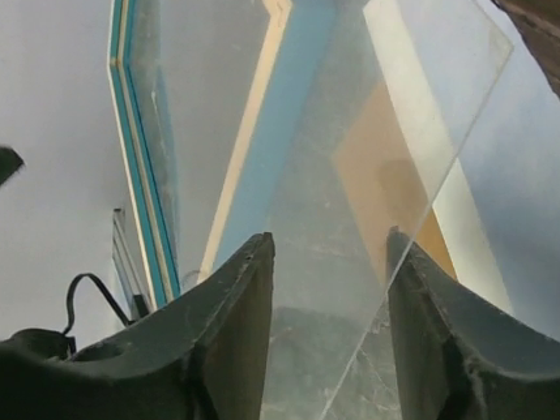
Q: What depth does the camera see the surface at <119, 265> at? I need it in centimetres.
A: 80.3cm.
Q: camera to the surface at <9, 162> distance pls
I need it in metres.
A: 0.317m.
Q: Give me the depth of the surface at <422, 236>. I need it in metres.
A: 0.169m.
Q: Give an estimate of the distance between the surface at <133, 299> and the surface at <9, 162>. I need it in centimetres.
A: 34.8cm.
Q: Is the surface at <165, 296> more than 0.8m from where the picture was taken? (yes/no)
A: No.
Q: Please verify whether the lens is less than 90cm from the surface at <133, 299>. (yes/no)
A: Yes.
